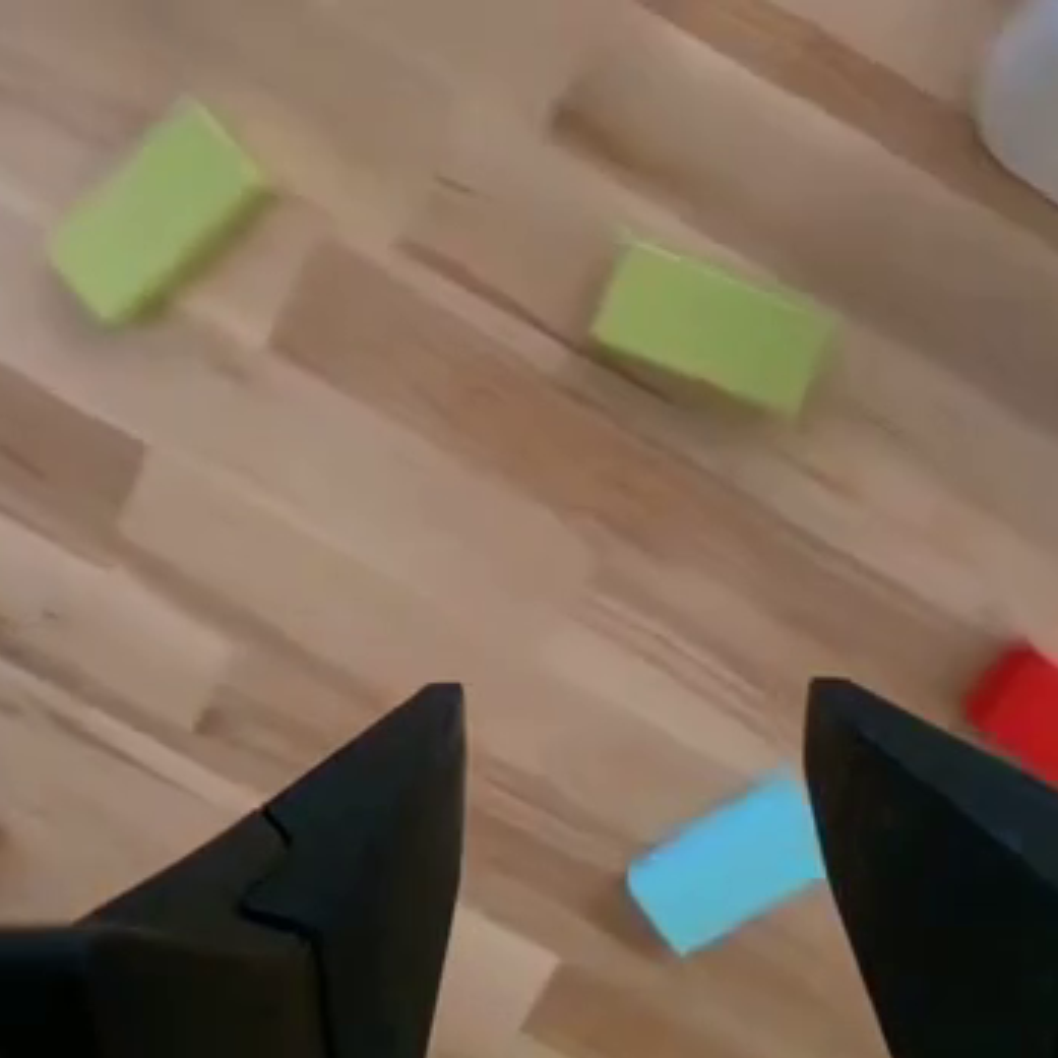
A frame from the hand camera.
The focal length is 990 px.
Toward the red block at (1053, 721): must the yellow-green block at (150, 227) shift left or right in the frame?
Right.
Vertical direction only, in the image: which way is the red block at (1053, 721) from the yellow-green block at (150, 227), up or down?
Down.
